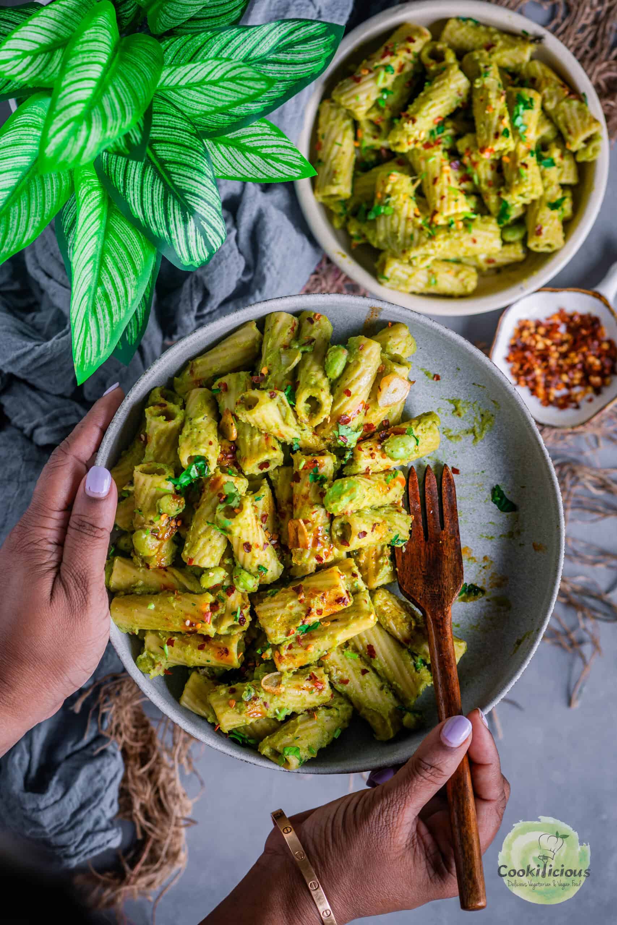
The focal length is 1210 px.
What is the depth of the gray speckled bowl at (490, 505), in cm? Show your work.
Edges: (328, 296), (328, 773)
Actual size ≈ 24.7 cm
Apparent size = 773 − 296 = 477 px
Depth = focal length × actual size ÷ apparent size = 1210 × 24.7 ÷ 477 = 62.7 cm
